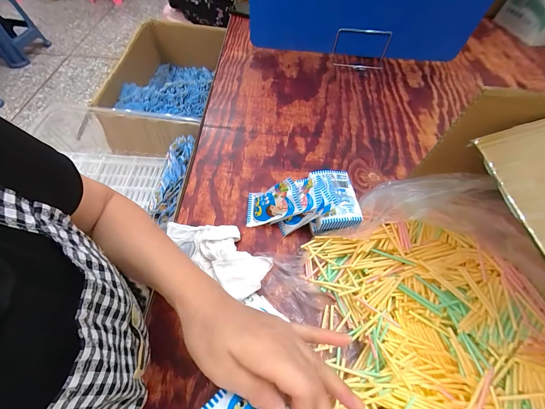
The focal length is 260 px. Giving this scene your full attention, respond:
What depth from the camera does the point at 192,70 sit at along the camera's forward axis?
1.087 metres

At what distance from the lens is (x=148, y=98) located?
846 millimetres

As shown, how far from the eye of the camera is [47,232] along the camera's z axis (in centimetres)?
19.2

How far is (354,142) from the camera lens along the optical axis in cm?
56.9

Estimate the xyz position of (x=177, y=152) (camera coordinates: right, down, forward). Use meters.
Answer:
(-0.251, -0.139, 0.679)

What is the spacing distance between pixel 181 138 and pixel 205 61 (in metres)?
0.539

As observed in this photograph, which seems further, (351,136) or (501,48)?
(501,48)

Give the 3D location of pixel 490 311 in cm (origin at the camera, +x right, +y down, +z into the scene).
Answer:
(24.8, 12.2, 29.2)

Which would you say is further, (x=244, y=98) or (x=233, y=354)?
(x=244, y=98)

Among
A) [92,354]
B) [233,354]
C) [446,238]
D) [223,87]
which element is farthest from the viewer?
[223,87]

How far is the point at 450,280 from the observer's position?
1.069 feet

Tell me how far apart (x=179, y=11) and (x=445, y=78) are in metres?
1.057

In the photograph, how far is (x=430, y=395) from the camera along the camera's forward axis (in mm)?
293

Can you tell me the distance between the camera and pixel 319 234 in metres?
0.423

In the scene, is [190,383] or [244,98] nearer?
[190,383]

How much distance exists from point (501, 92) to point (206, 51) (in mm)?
1031

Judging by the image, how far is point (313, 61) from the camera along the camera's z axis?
0.735 m

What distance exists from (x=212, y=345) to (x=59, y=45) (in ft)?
7.976

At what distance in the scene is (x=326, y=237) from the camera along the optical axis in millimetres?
418

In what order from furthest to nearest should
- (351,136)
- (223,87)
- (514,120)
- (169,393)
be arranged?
(223,87), (351,136), (169,393), (514,120)

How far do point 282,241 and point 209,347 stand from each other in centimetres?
24.3

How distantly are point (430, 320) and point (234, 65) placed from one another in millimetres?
706

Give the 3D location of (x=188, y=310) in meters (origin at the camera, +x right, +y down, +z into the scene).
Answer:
(-0.074, 0.093, 0.226)
